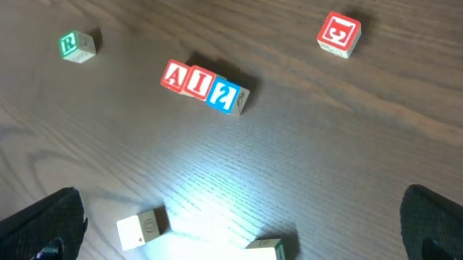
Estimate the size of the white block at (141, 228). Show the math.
Actual size ~ 4.0 cm
Edges: (119, 236), (156, 224)
Apparent size = sqrt((156 - 119)**2 + (236 - 224)**2) = 39 px
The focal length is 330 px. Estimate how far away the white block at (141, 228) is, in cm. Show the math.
Depth = focal length * actual size / apparent size = 330 * 4.0 / 39 = 33.8 cm
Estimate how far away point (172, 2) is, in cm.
40.1
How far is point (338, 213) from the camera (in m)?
0.302
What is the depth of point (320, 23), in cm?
33.1
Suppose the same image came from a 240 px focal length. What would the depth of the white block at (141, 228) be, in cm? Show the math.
Depth = focal length * actual size / apparent size = 240 * 4.0 / 39 = 24.6 cm
